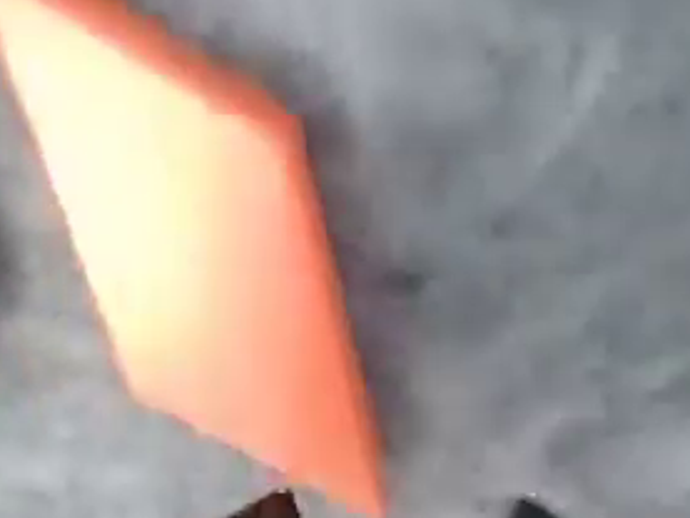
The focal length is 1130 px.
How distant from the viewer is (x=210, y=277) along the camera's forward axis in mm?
117

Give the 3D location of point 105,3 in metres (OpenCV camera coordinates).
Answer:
(-0.023, -0.024, 0.110)

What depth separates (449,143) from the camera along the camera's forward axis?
116 millimetres

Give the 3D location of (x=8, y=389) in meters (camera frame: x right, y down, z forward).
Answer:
(-0.040, 0.016, 0.134)

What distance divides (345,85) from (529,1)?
20 millimetres

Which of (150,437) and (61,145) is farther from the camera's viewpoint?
(150,437)

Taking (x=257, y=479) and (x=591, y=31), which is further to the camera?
(x=257, y=479)

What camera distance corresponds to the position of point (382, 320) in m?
0.13

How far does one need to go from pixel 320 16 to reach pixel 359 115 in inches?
0.42

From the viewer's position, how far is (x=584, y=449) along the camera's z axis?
0.13 metres

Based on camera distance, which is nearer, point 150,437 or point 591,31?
point 591,31

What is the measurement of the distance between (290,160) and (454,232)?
0.02 metres

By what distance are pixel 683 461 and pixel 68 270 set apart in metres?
0.07

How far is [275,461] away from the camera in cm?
12.8

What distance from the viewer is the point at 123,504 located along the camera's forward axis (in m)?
0.14

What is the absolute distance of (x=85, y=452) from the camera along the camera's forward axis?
137 mm

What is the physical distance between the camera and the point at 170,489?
0.14 metres

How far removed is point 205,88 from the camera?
10.9 cm

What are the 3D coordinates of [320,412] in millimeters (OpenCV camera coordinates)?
(-3, 17, 124)
